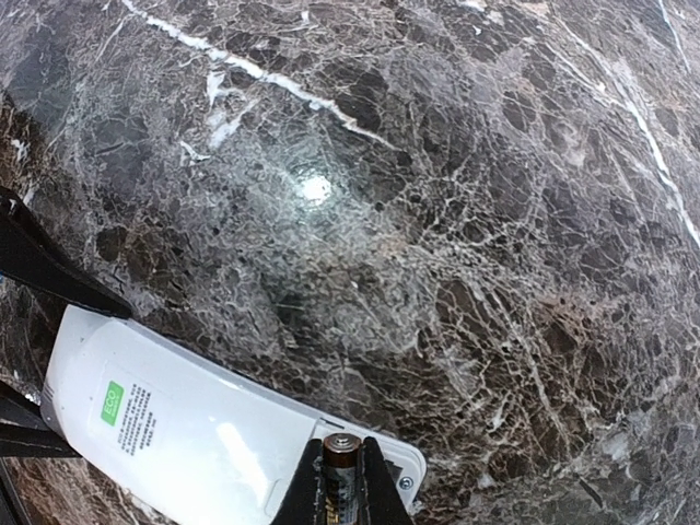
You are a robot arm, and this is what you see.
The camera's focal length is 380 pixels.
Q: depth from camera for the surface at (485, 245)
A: ~12.0 cm
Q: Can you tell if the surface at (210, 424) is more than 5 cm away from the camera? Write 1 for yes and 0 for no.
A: 1
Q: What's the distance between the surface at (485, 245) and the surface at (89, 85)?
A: ~21.9 cm
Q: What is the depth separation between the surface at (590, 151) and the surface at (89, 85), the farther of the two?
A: ~4.3 cm
